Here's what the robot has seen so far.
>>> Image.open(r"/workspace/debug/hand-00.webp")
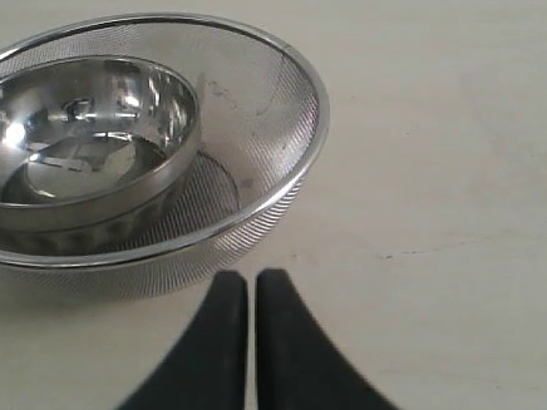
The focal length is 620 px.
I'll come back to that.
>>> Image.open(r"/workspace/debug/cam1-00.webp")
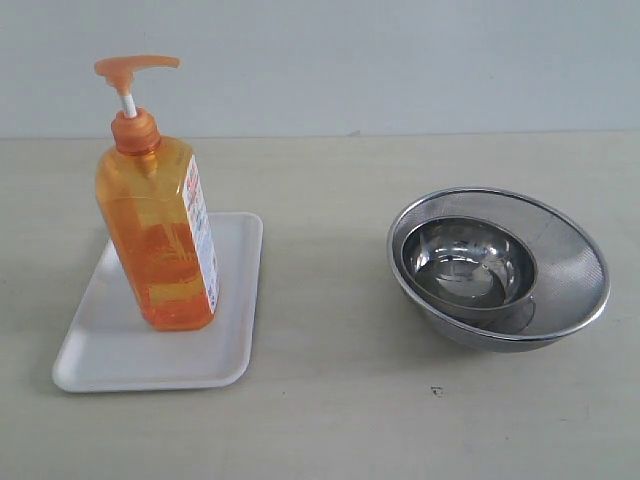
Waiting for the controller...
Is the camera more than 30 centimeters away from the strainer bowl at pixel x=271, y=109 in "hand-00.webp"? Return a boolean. true
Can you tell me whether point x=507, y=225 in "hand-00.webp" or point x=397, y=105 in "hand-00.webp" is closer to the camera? point x=507, y=225 in "hand-00.webp"
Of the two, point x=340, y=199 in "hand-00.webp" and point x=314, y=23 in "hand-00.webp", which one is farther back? point x=314, y=23 in "hand-00.webp"
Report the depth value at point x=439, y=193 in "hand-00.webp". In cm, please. 37 centimeters
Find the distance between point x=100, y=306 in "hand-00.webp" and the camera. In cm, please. 31 centimeters
